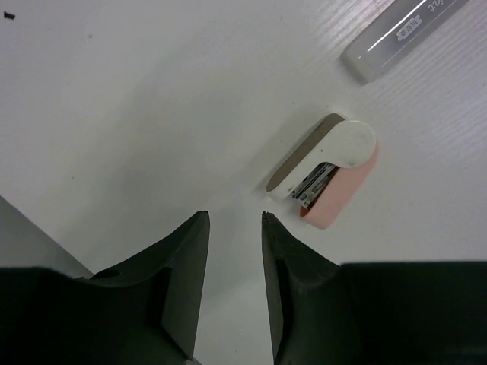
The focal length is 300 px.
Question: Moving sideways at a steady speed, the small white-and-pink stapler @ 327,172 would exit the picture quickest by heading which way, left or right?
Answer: Right.

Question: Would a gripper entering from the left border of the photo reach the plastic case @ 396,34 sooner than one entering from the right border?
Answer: No.

